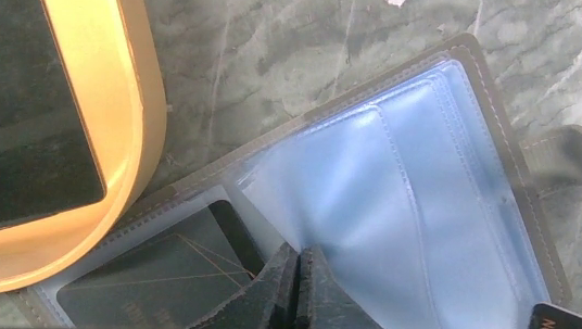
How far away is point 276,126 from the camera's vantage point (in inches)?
5.76

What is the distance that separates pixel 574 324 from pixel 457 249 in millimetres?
46

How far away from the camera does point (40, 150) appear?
13.6 cm

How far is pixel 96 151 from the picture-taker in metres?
0.139

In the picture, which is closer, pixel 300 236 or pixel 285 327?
pixel 285 327

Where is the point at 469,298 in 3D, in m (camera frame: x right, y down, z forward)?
(0.060, 0.045, 0.152)

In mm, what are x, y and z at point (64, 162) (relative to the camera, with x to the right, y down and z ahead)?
(-64, 0, 137)

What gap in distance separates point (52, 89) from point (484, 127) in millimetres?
128

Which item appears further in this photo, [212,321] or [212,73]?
[212,73]

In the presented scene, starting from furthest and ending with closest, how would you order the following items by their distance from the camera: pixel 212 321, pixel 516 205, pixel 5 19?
1. pixel 516 205
2. pixel 5 19
3. pixel 212 321

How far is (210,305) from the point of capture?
14.4 centimetres

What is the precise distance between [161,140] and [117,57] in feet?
0.094

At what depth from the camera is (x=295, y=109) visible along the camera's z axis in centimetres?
14.6

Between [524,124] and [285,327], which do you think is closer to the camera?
[285,327]

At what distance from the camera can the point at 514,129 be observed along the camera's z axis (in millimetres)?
152

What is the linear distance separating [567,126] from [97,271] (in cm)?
15.8

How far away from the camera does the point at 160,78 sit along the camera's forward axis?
5.24 inches

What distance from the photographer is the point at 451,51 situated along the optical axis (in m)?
0.147

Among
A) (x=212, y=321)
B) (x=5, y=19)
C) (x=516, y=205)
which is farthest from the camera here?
(x=516, y=205)

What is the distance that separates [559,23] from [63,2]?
148 mm

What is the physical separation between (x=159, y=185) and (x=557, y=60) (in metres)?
0.134

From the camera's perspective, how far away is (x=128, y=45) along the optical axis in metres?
0.098

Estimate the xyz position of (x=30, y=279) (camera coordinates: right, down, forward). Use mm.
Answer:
(-55, 25, 102)
